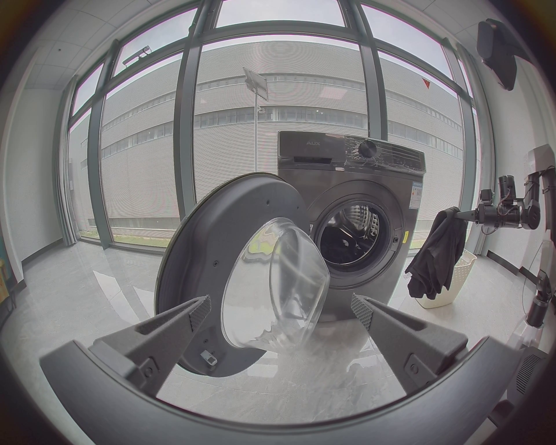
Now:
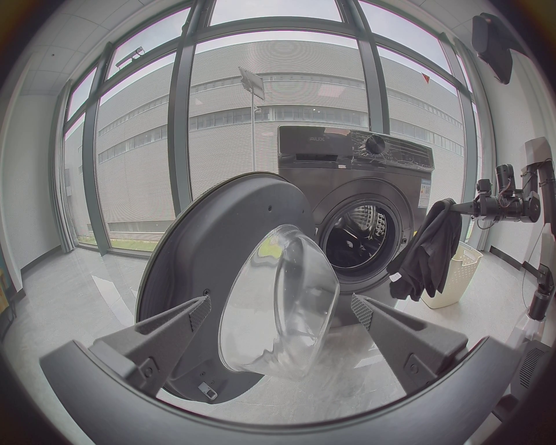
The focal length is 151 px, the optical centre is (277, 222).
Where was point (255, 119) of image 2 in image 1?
[258, 119]
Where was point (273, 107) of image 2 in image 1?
[276, 107]
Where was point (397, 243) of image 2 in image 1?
[388, 242]
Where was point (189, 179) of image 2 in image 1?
[193, 176]
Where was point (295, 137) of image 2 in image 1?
[294, 141]
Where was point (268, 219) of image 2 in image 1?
[266, 211]
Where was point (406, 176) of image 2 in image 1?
[398, 178]
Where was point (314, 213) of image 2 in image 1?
[309, 210]
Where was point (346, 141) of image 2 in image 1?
[340, 146]
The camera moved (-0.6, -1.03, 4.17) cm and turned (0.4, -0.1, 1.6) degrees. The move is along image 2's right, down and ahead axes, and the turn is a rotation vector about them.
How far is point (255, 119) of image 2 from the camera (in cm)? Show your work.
Match in image 1: (258, 119)
Lens distortion: too large to triangulate
Estimated depth ≈ 93.9 cm
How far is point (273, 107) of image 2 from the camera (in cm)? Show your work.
Match in image 1: (276, 107)
Lens distortion: too large to triangulate
Estimated depth ≈ 90.8 cm
